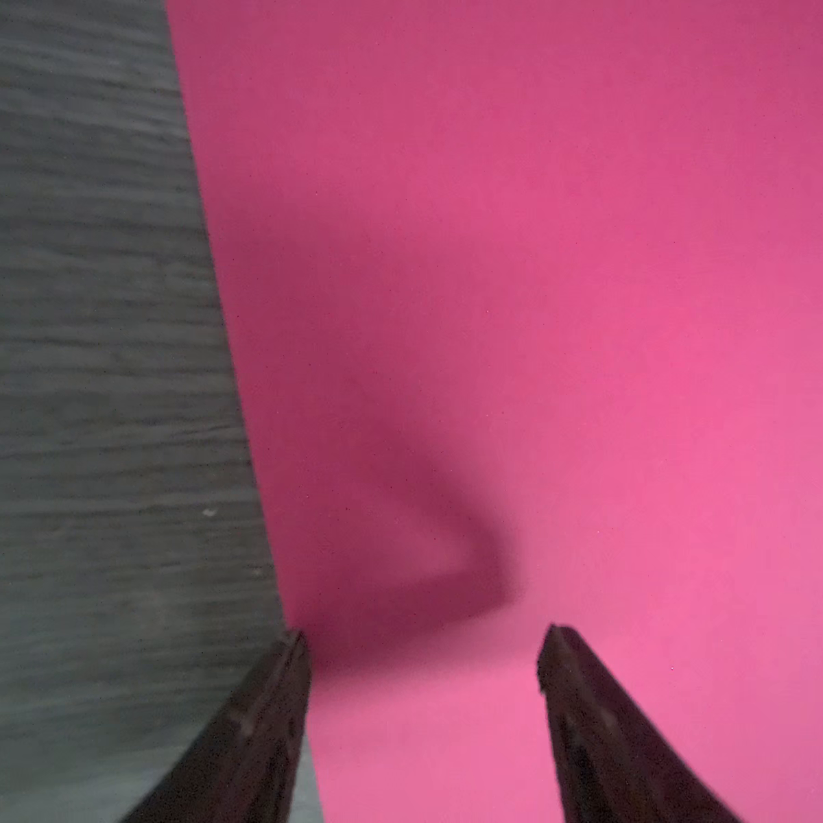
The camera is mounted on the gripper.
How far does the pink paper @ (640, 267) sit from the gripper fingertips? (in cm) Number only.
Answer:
9.2
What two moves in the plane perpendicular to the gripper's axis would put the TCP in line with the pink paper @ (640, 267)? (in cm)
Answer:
right: 4.9, up: 6.6
